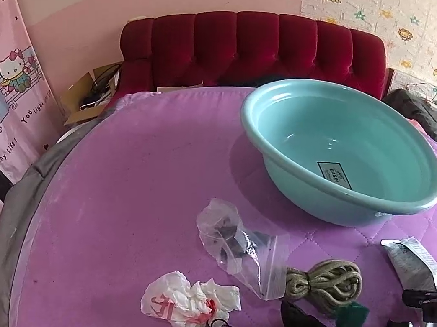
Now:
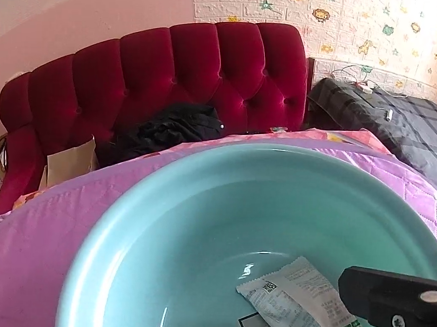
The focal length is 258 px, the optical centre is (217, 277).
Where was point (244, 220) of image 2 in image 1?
[327, 119]
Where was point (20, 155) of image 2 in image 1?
[133, 80]
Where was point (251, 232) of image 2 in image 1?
[329, 127]
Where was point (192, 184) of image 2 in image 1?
[306, 92]
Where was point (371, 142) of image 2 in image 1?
[415, 127]
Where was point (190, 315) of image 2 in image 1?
[291, 151]
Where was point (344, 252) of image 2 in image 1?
[379, 149]
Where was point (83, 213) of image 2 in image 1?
[224, 103]
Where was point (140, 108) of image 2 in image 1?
[245, 71]
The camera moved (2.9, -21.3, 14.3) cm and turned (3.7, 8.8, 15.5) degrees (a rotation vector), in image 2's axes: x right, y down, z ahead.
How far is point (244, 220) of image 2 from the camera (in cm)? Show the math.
In image 1: (327, 119)
Lens distortion: too large to triangulate
Depth by eye ≈ 22.3 cm
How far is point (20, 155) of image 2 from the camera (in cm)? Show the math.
In image 1: (133, 80)
Lens distortion: too large to triangulate
Depth by eye ≈ 67.8 cm
